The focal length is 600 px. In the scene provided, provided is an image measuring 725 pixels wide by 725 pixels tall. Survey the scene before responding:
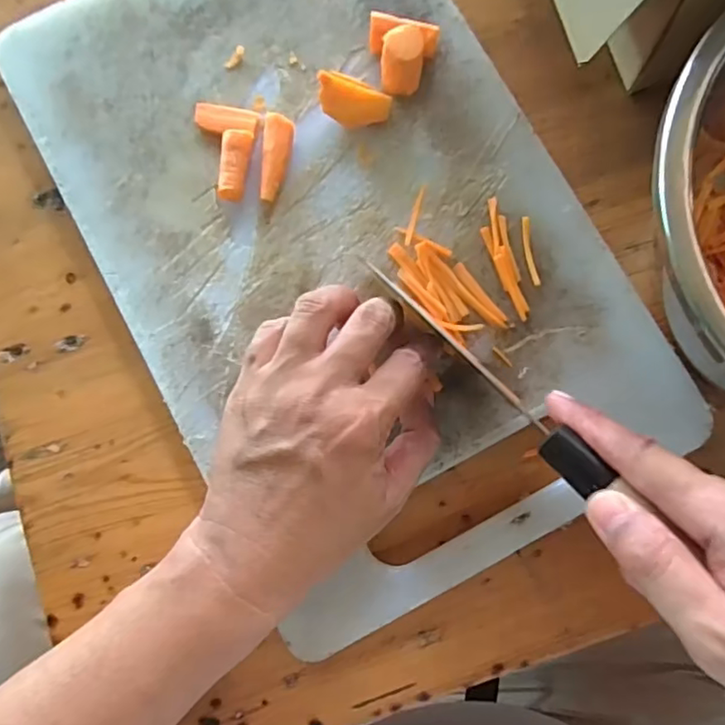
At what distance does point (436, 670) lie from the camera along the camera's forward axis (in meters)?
0.292

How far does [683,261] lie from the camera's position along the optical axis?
23.7 cm

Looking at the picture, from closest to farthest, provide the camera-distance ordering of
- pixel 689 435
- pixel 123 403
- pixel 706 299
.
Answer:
pixel 706 299
pixel 689 435
pixel 123 403

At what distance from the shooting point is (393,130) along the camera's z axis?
35.4cm

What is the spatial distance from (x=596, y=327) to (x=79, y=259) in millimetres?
293

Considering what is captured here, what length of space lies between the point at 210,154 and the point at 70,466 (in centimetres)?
19.0

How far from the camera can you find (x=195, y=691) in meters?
0.247

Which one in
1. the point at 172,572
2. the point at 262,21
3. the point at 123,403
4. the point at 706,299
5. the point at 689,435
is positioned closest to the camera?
the point at 706,299

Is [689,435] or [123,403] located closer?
[689,435]

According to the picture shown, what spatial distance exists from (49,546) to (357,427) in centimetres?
19.3

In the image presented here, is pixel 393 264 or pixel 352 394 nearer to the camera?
pixel 352 394

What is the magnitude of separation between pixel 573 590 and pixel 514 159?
0.779 ft

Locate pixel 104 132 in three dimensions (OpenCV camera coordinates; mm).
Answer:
(-145, -128, 365)

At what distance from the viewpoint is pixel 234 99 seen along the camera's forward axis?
0.366 m

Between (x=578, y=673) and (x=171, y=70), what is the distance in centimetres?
49.3

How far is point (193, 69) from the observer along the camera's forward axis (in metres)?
0.373

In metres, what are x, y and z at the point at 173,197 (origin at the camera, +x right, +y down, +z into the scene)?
(-0.104, -0.089, 0.352)

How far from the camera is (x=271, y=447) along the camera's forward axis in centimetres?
25.7

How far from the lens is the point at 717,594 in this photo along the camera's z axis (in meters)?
0.187

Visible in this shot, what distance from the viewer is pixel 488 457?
31.3cm

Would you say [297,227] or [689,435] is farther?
[297,227]

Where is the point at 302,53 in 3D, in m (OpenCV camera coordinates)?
(-0.033, -0.176, 0.370)

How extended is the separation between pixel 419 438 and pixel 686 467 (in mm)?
120
